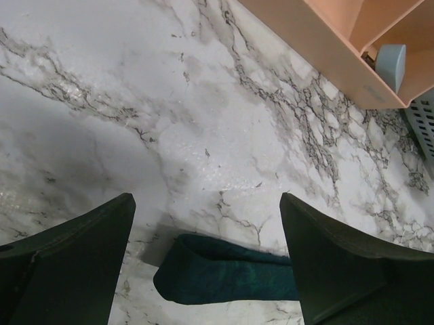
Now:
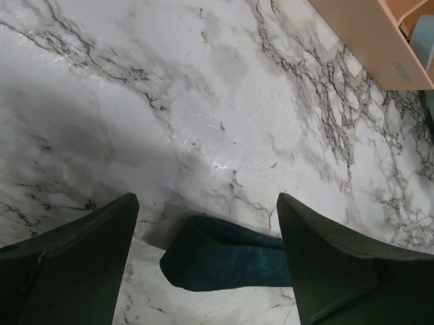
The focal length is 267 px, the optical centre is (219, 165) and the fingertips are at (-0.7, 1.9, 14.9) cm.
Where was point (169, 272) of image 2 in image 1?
[162, 287]
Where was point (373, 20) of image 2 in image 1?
[338, 52]
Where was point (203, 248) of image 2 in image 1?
[191, 263]
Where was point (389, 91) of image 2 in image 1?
[368, 109]
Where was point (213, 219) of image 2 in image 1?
[203, 236]
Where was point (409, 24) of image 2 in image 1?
[374, 52]
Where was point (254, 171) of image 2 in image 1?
[240, 191]
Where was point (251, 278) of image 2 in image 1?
[242, 292]
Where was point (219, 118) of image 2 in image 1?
[204, 145]
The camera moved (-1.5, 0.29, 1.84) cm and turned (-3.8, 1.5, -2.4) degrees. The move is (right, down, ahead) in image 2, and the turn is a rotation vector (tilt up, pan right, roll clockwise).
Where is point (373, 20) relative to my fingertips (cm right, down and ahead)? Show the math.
Match in image 1: (338, 52)
Lens distortion: small
Without the rotation = (338, 52) rotated by (3.8, -1.5, 2.4) degrees = (338, 37)
Parallax in x = 338 − 373 = -35 px
Pixels from centre = 338 − 219 = 119 px
Depth = (focal length × move right − pixels from centre × move ahead) ÷ parallax = (267 × (-1.5) − 119 × 1.84) ÷ (-35) = (-400.5 − 218.96) ÷ (-35) = -619.46 ÷ (-35) = 17.7 cm
Right of the camera ≈ 10.4 cm
Down from the camera ≈ -9.8 cm
Offset = (right, down, depth) − fingertips = (10.4, -9.8, 17.7) − (-0.7, 1.9, 14.9) = (11.1, -11.7, 2.8) cm
Between the fingers? no
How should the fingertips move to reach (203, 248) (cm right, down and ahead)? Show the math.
Match in image 1: (191, 263)
Lens distortion: small
Without the rotation = (191, 263) rotated by (3.8, -1.5, 2.4) degrees = (181, 242)
Parallax in x = 181 − 203 = -22 px
Pixels from centre = 181 − 219 = -38 px
Depth = (focal length × move right − pixels from centre × move ahead) ÷ parallax = (267 × (-1.5) − (-38) × 1.84) ÷ (-22) = (-400.5 − (-69.92)) ÷ (-22) = -330.58 ÷ (-22) = 15.0 cm
Right of the camera = (x − centre x) × depth ÷ focal length = (203 − 219) × 15.0 ÷ 267 = -0.9 cm
Down from the camera = (y − centre y) × depth ÷ focal length = (248 − 165) × 15.0 ÷ 267 = 4.7 cm
Offset = (right, down, depth) − fingertips = (-0.9, 4.7, 15.0) − (-0.7, 1.9, 14.9) = (-0.2, 2.8, 0.1) cm
Between the fingers? no
